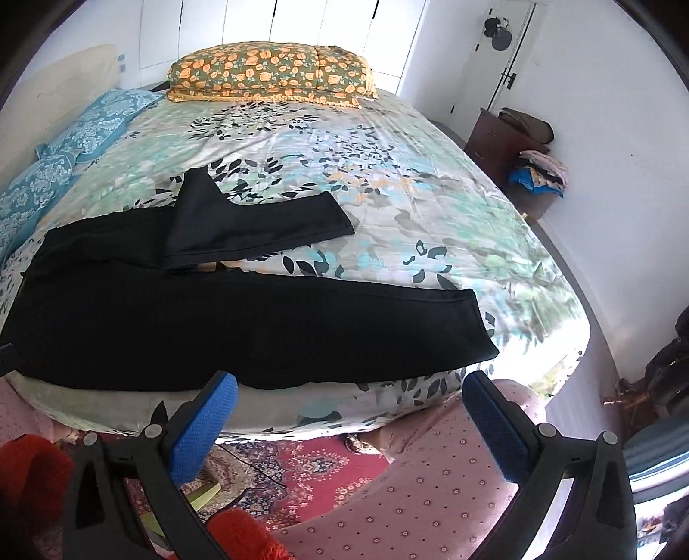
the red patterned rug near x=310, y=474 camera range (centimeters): 58.7
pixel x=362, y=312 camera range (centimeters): 37.1
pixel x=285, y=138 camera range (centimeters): 68.1
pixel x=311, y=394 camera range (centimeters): 29.9
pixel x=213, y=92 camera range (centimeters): 81.4
